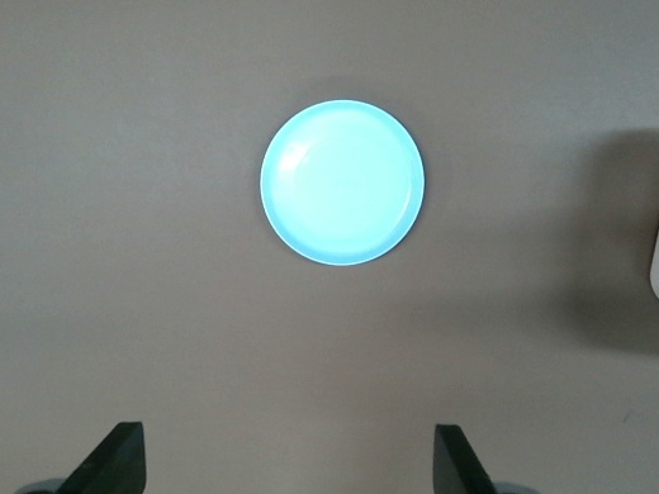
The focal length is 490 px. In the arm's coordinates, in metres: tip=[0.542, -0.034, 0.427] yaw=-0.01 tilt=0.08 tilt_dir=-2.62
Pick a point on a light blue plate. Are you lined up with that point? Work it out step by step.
Light blue plate: pixel (342, 181)
Spot straight below the gripper: (337, 270)
Gap right in the image: about 0.008 m
Gap up in the image: about 0.105 m
Image right, in the arm's axes = (cos(yaw), sin(yaw)) = (cos(-0.01), sin(-0.01)) = (1.000, -0.010)
Image up, in the arm's axes = (-sin(yaw), cos(yaw)) = (0.010, 1.000)
Move = gap right * image right + gap up * image up = 0.008 * (1.000, -0.010) + 0.105 * (0.010, 1.000) = (0.009, 0.105) m
Goal = tip + move = (0.542, -0.034) + (0.009, 0.105) = (0.551, 0.071) m
Length of the move = sqrt(0.009^2 + 0.105^2) = 0.105 m
Lined up (within 0.02 m)? 0.105 >= 0.02, so no
